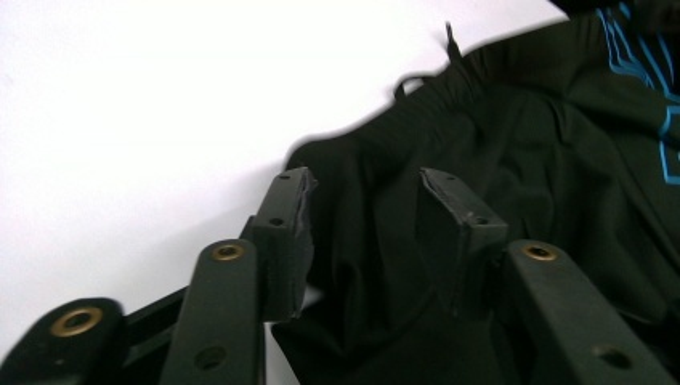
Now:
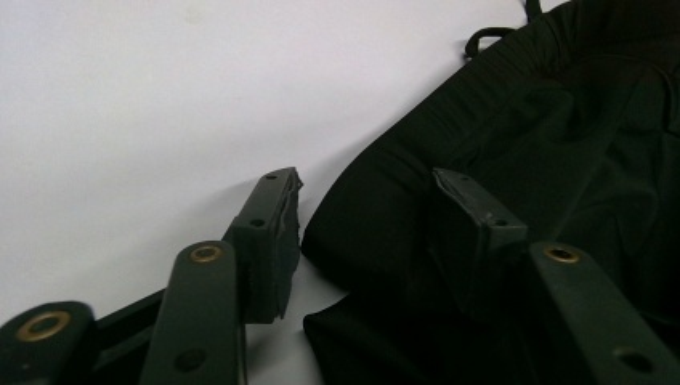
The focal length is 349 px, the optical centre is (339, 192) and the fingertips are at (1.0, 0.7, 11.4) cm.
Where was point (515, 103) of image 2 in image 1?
[437, 129]
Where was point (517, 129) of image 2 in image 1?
[439, 148]
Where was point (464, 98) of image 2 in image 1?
[403, 125]
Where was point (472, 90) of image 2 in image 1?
[407, 119]
